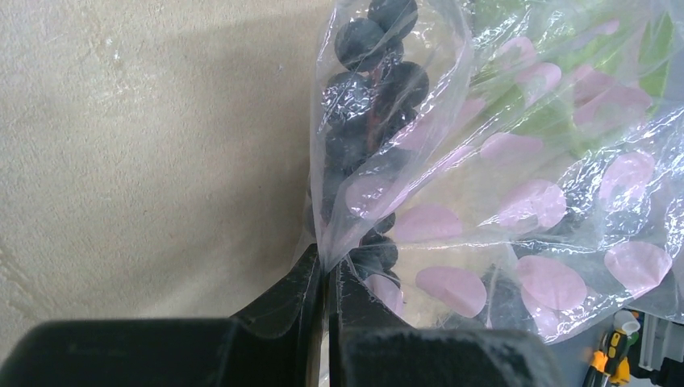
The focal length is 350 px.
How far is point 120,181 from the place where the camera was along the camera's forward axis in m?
0.140

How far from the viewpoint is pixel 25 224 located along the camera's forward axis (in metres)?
0.122

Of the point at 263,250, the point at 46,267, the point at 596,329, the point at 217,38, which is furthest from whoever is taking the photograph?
the point at 596,329

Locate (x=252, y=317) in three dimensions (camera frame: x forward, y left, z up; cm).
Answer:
(7.4, 2.0, -2.6)

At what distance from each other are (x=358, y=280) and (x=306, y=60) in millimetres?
133

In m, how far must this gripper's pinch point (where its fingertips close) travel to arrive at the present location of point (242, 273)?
0.059

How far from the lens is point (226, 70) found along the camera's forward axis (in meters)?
0.161

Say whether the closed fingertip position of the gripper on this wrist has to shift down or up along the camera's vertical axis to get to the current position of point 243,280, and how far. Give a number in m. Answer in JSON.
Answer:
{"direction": "down", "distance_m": 0.020}

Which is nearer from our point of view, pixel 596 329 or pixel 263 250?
pixel 263 250

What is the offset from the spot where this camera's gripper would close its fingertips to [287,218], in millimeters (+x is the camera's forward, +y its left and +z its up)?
(46, 25, 11)

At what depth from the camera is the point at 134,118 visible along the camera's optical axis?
0.459ft

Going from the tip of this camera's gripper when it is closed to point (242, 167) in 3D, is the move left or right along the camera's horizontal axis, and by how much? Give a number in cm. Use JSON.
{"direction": "left", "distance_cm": 4.4}

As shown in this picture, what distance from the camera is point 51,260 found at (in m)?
0.129

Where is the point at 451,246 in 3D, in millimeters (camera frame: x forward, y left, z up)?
(169, -51, -25)

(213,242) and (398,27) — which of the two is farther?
(213,242)

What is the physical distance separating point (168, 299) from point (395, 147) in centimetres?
12.2

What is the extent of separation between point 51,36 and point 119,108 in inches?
1.17

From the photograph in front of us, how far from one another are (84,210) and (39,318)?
4.3cm

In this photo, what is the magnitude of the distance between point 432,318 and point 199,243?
0.372ft

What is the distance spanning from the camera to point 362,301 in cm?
8.6

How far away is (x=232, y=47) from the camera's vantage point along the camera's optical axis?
16.2 cm

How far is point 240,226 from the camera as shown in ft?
0.579

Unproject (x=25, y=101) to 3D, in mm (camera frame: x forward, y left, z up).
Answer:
(118, 110, 32)

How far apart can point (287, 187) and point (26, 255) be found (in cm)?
11.0

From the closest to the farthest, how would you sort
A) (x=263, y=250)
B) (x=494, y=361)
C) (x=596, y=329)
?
1. (x=494, y=361)
2. (x=263, y=250)
3. (x=596, y=329)

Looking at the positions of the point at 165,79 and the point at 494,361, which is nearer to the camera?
the point at 494,361

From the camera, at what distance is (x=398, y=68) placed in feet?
0.449
